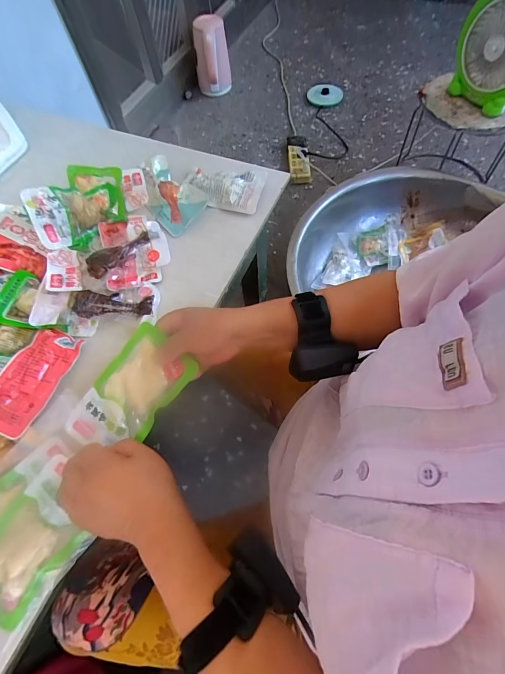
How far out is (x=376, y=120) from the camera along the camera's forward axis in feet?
4.373

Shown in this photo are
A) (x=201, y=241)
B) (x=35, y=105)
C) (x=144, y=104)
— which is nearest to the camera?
(x=201, y=241)

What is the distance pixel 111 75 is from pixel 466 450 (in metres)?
1.522

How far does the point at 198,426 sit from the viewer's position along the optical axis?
84.6 cm

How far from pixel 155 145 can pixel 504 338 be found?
2.289 ft

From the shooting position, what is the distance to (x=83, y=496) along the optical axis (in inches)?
11.38

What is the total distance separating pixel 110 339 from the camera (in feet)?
1.469

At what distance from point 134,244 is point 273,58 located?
1750 mm

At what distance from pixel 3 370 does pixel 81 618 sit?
0.280 meters

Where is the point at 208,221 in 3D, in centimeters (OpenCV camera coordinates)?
(-6.9, -18.1, 52.4)

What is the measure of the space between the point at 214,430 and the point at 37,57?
1.124 meters

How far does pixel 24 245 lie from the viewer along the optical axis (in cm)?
48.1

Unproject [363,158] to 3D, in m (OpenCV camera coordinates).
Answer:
(0.413, -0.664, 1.229)

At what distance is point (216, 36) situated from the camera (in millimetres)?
1385

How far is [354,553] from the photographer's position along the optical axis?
0.633 feet

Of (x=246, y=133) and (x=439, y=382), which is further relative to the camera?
(x=246, y=133)

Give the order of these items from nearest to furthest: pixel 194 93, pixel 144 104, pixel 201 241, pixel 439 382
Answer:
pixel 439 382, pixel 201 241, pixel 144 104, pixel 194 93

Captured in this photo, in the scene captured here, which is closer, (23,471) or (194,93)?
(23,471)

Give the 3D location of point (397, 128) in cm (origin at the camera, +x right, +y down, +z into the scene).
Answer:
(58.2, -83.3, 132.1)

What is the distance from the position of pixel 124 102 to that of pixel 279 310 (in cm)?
133.9

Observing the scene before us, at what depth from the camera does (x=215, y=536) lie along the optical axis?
15.67 inches

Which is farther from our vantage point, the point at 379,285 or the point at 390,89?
the point at 390,89

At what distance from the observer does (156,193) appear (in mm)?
540
